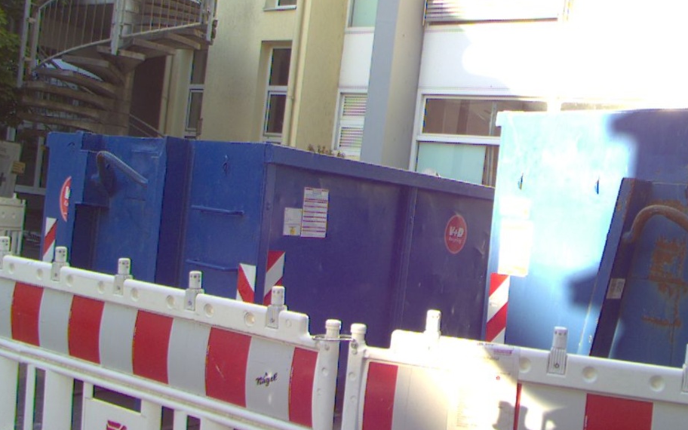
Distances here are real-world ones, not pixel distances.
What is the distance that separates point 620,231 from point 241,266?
208 centimetres

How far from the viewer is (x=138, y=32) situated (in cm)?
1128

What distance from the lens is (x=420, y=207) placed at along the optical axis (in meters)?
5.30

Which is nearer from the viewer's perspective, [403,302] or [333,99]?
[403,302]

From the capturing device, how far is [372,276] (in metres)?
5.01

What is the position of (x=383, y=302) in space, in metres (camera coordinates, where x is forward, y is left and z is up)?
(5.13, -0.28, -0.58)

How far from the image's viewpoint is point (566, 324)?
149 inches

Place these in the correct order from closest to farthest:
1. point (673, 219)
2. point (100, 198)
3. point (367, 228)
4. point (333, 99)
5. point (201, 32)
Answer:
point (673, 219) < point (367, 228) < point (100, 198) < point (201, 32) < point (333, 99)

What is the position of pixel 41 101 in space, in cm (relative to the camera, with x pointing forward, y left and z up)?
(1195, 446, 162)

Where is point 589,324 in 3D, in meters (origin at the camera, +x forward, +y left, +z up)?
(3.65, -1.25, -0.54)

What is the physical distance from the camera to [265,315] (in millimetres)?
4375

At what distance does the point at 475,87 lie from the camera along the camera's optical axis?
1138 cm

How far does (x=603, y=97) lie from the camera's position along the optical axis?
10108mm

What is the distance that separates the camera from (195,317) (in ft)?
14.9

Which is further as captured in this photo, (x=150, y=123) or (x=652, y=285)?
(x=150, y=123)

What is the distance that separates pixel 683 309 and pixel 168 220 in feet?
9.76

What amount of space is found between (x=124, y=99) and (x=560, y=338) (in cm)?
897

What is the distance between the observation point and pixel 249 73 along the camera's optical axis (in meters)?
13.0

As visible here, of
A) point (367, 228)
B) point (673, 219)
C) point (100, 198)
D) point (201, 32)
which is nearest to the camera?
point (673, 219)

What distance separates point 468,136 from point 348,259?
357 inches

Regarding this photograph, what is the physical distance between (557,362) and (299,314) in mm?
1547

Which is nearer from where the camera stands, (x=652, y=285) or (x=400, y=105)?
(x=652, y=285)

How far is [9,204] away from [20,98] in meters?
1.45
